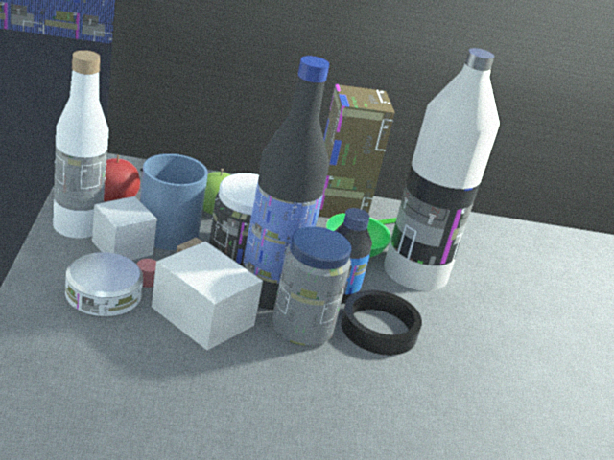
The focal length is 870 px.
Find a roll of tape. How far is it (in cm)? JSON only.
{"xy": [377, 338], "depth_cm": 98.8}
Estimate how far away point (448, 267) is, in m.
1.125
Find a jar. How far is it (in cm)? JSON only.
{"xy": [311, 286], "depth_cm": 93.6}
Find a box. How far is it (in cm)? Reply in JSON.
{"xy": [354, 148], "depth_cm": 118.5}
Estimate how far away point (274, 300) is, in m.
1.026
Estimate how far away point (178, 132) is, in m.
1.642
